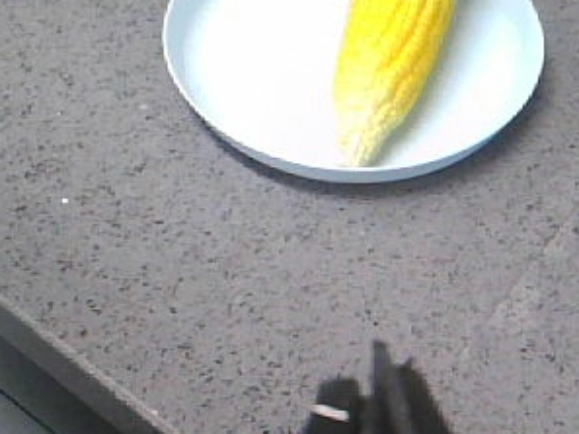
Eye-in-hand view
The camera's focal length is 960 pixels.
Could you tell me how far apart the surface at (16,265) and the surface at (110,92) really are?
About 10.3 centimeters apart.
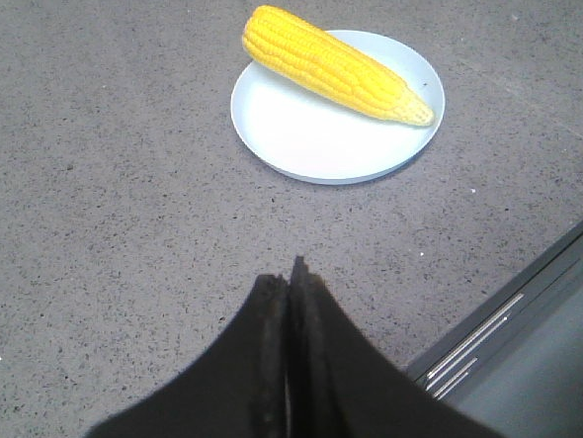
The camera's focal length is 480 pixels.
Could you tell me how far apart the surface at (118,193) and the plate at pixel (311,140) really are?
About 16.7 centimeters apart.
